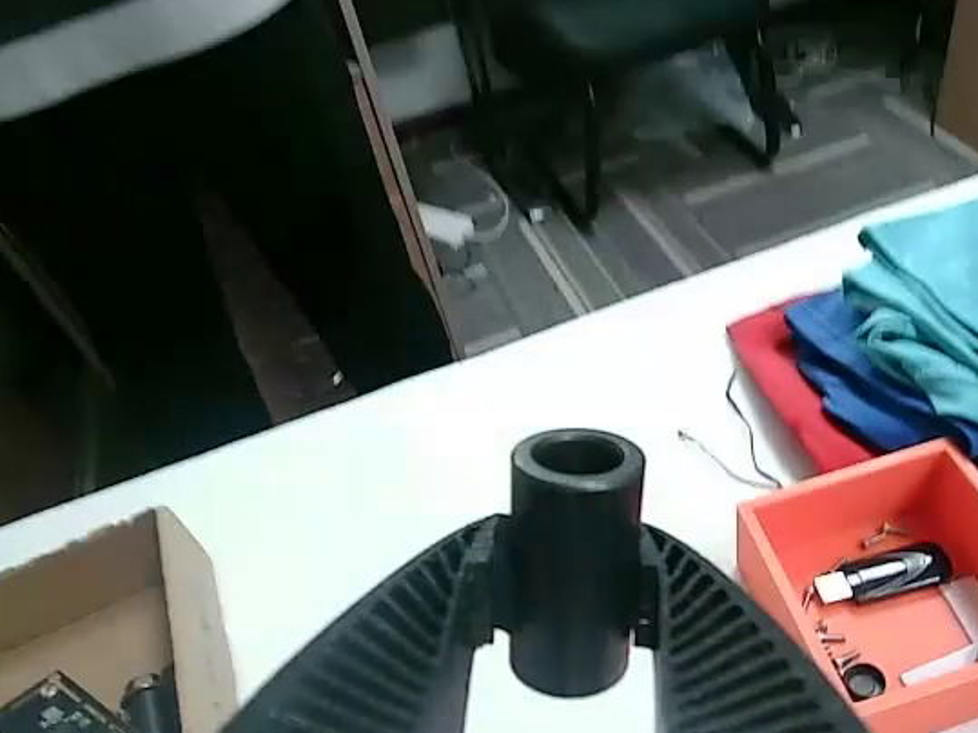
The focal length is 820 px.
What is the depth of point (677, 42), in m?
1.69
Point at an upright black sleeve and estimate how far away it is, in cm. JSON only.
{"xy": [576, 534], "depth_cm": 12.0}
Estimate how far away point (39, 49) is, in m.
0.67
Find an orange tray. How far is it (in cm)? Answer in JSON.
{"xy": [799, 534], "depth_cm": 37.8}
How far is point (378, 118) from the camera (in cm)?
115.8
